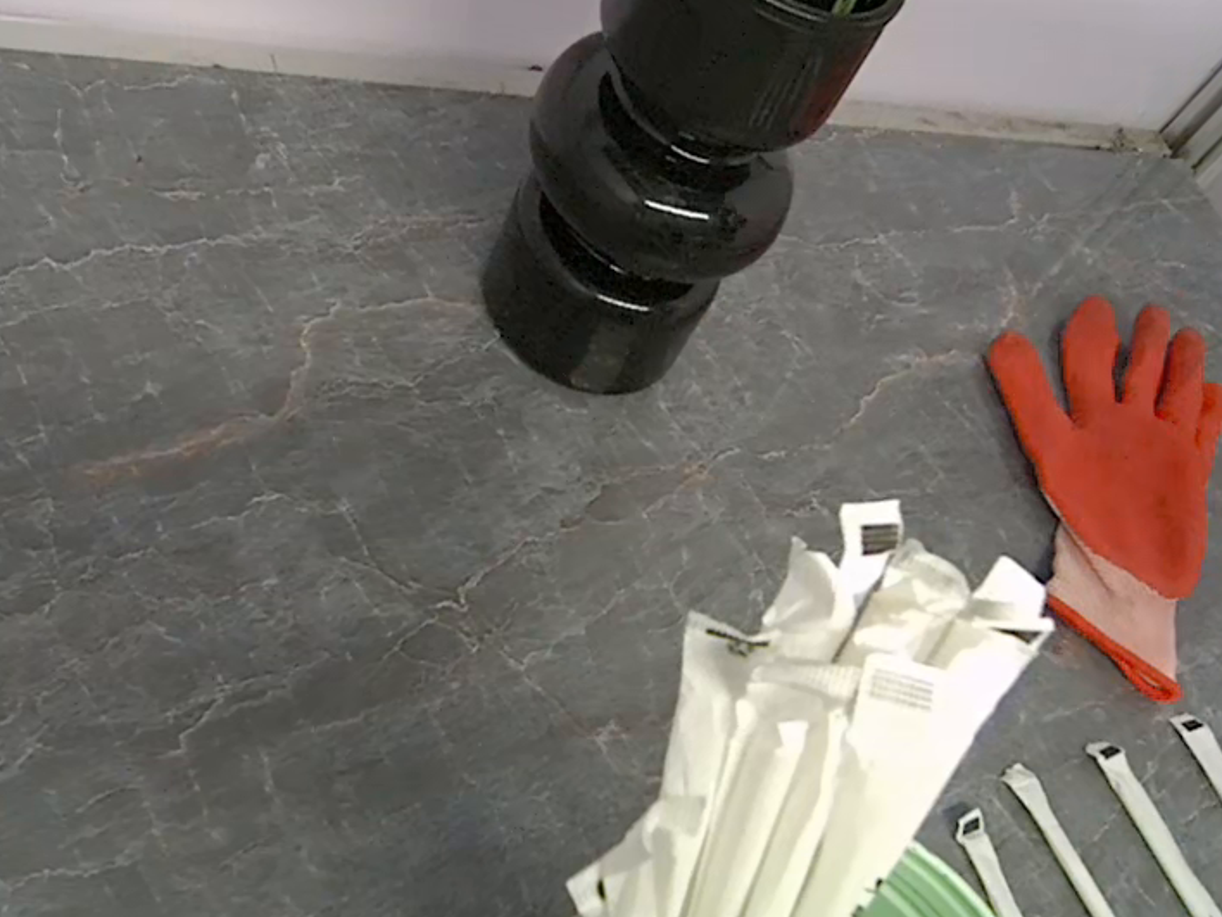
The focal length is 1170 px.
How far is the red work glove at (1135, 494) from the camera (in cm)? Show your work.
Real size: about 18.5 cm
Edges: (1085, 300), (1175, 648)
Apparent size = sqrt((1175 - 1085)^2 + (648 - 300)^2) = 359 px
Distance from the camera = focal length * real size / apparent size = 1170 * 18.5 / 359 = 60.3 cm
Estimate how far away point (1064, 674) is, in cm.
49.7
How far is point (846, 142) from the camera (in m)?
0.644
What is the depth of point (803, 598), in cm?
18.8
